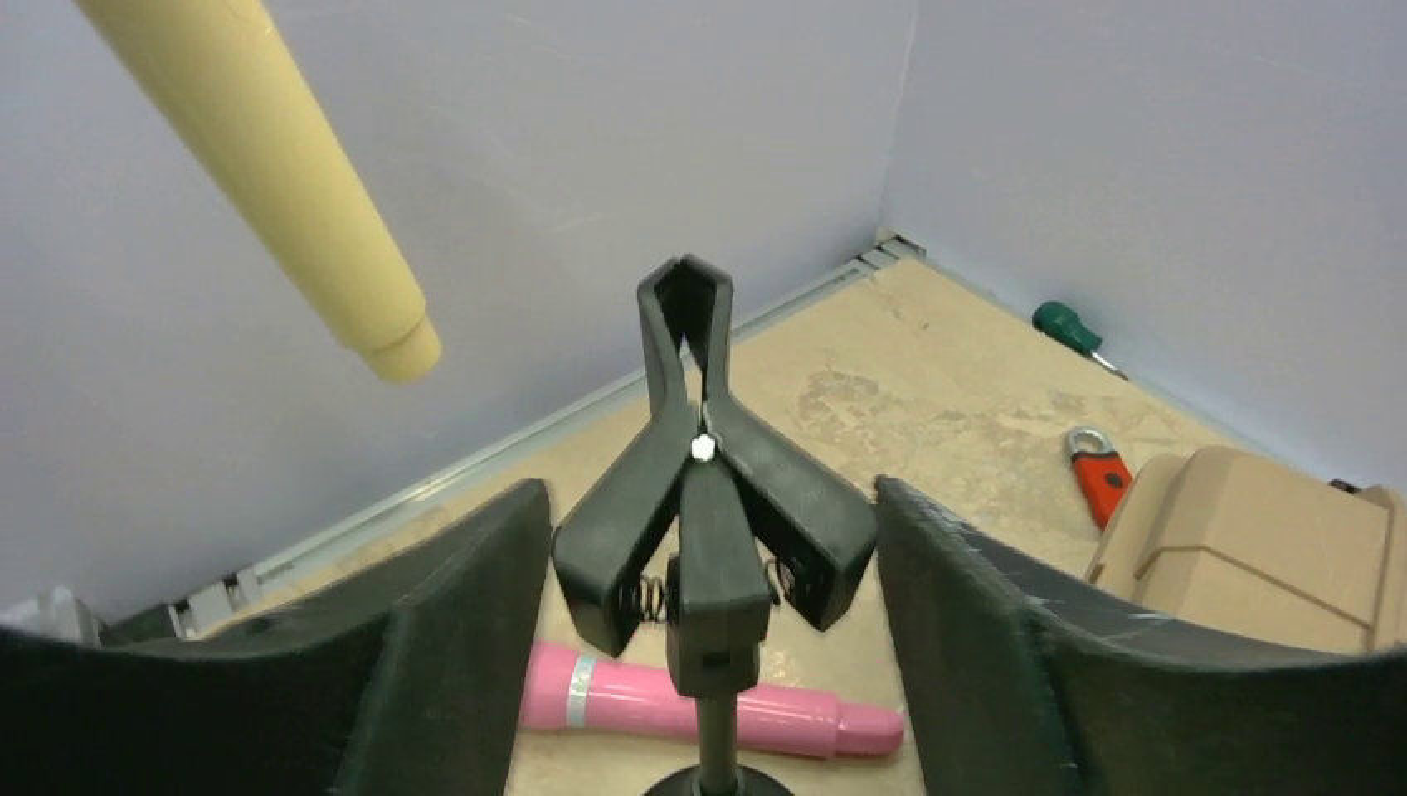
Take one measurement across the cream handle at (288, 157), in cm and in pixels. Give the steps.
Real span ≈ 3.1 cm
Edges: (230, 202), (329, 126)
Span in the image = √((329 − 230)² + (202 − 126)²) = 125 px
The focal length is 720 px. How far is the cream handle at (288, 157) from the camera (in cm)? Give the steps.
Distance = focal length × real span ÷ span in the image = 720 × 3.1 ÷ 125 = 17.9 cm
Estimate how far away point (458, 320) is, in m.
0.515
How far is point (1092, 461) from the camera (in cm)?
51.0
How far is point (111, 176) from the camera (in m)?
0.347
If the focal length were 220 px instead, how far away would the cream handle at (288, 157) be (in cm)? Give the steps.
Distance = focal length × real span ÷ span in the image = 220 × 3.1 ÷ 125 = 5.5 cm
